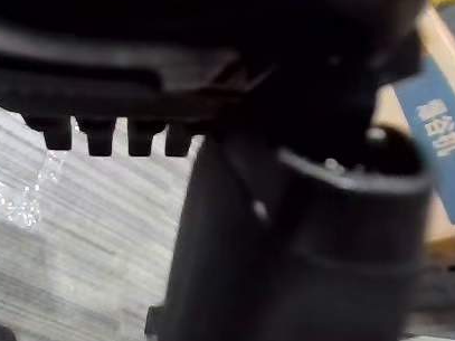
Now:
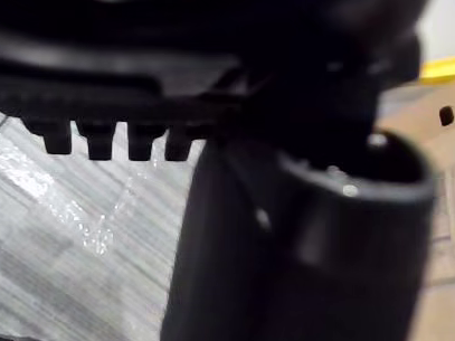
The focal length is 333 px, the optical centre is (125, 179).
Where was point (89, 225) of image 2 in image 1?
[13, 198]
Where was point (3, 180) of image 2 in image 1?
out of view
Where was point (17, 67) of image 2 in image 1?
on the gripper
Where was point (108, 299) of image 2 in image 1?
[43, 267]
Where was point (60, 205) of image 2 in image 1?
out of view
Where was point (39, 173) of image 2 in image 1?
out of view
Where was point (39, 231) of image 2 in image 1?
out of view
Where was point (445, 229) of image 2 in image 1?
hidden
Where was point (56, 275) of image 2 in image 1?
out of view
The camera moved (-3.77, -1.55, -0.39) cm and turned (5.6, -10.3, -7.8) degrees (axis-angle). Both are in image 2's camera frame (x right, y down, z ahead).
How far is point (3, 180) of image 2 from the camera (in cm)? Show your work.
Match in image 1: out of view, so can't triangulate
Estimated depth ≈ 65.0 cm
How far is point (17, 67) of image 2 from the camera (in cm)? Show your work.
Match in image 1: it moves with the camera, so can't triangulate
Estimated depth ≈ 5.0 cm
